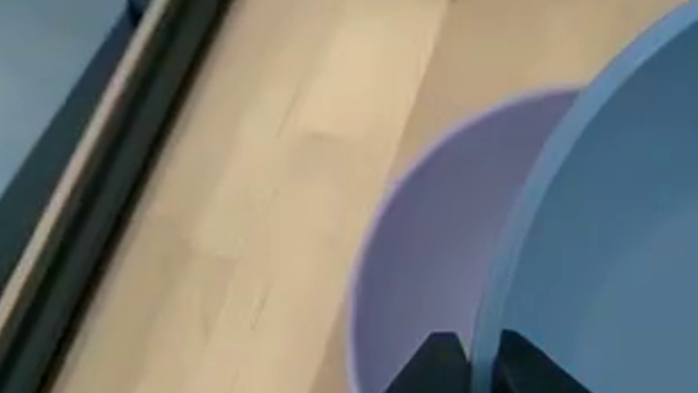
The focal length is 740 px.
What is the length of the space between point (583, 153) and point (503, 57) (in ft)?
0.809

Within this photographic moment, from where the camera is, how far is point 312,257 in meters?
0.317

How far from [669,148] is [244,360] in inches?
8.59

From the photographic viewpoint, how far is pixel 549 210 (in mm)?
113

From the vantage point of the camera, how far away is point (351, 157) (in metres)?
0.334

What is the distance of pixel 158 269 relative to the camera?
319 millimetres

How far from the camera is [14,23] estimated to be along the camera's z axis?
1.446m

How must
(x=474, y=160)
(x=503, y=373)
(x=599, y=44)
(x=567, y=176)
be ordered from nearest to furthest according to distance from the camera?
(x=503, y=373), (x=567, y=176), (x=474, y=160), (x=599, y=44)

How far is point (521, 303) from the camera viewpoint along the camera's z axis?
0.114 meters

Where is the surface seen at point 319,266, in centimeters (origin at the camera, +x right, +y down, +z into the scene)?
(-1.2, 3.0, 31.5)

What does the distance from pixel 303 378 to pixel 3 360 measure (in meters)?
0.116

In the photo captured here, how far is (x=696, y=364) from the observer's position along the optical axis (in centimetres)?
12.9

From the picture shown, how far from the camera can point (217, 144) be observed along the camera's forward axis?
340mm

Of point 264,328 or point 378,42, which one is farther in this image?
point 378,42

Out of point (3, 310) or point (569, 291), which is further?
point (3, 310)

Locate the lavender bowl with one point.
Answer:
(433,264)

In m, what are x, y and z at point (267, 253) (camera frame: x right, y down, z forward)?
(-0.034, 0.025, 0.319)

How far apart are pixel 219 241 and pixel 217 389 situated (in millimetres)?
63
